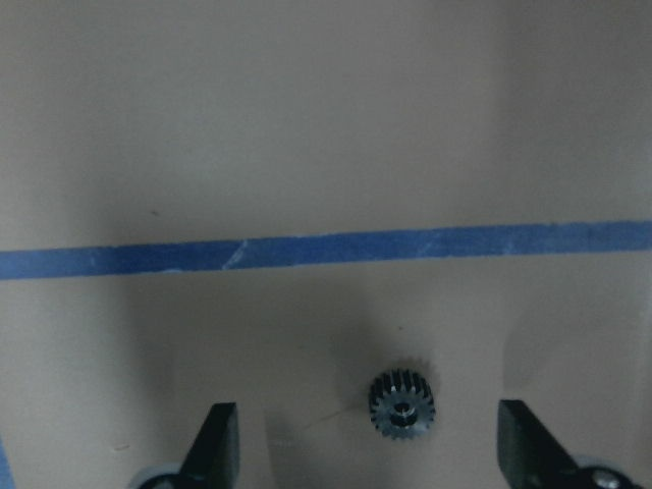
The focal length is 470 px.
**In order to align with the bearing gear at column 401, row 402, should the arm translate left or right?
A) left
B) right**
B) right

